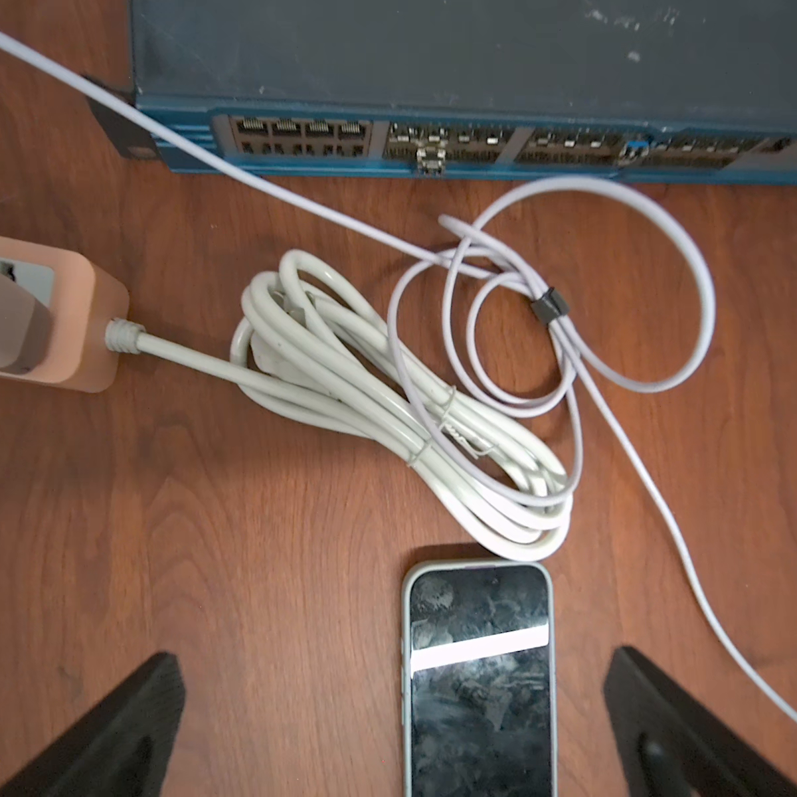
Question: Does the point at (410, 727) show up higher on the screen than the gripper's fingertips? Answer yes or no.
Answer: no

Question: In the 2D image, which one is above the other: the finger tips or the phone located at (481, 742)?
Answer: the finger tips

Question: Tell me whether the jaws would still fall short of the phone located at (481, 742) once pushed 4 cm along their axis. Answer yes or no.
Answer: yes

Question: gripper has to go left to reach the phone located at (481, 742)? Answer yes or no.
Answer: no

